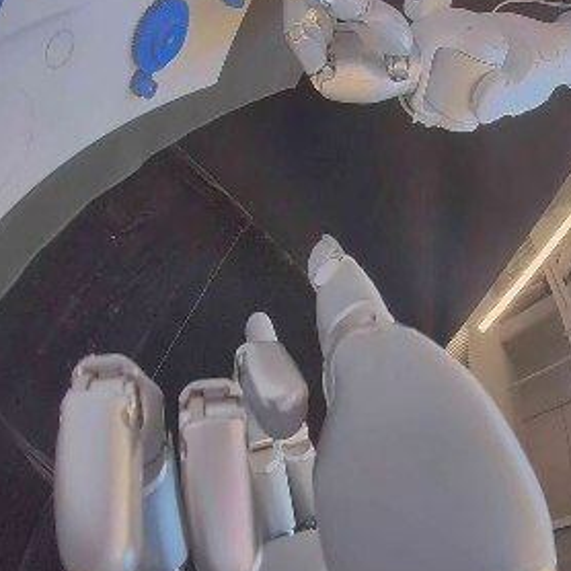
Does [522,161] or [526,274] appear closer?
[522,161]

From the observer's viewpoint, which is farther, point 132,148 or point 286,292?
point 286,292

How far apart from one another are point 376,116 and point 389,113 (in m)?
0.046

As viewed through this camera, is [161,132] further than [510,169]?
No

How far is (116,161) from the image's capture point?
0.961ft

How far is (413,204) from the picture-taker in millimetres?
1056

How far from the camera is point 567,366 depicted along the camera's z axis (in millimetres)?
1693

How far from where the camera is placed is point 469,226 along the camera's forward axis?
1054 millimetres

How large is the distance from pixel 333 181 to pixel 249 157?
0.324 m

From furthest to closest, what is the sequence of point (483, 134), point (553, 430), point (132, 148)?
point (553, 430) > point (483, 134) > point (132, 148)

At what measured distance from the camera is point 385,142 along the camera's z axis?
3.194ft

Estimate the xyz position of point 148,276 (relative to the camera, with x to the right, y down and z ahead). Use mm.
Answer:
(-422, -37, 827)

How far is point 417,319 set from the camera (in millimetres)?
1279

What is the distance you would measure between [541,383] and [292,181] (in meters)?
2.760

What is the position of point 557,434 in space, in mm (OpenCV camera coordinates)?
(2526, 997, 1576)

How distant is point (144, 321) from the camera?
791 mm

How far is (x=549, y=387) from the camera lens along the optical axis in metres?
1.786

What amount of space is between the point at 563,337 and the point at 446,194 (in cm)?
228.6

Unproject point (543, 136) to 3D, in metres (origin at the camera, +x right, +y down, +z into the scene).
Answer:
(1.056, -0.606, 0.829)

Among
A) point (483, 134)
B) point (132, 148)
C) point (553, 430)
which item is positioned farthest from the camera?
point (553, 430)

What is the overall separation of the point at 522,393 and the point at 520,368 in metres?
0.209

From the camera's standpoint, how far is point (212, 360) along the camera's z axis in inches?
33.87

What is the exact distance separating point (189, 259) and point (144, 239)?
156mm
